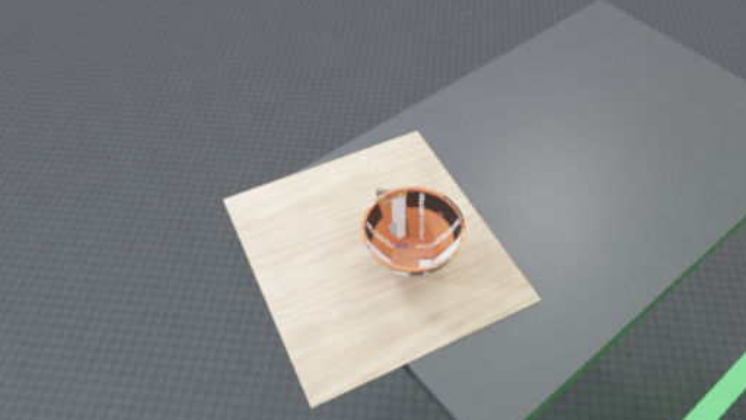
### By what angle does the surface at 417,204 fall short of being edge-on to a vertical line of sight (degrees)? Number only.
26

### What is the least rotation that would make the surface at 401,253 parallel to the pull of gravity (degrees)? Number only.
89

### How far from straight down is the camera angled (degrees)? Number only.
39

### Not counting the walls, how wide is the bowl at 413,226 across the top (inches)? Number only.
6

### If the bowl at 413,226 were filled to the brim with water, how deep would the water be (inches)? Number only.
3

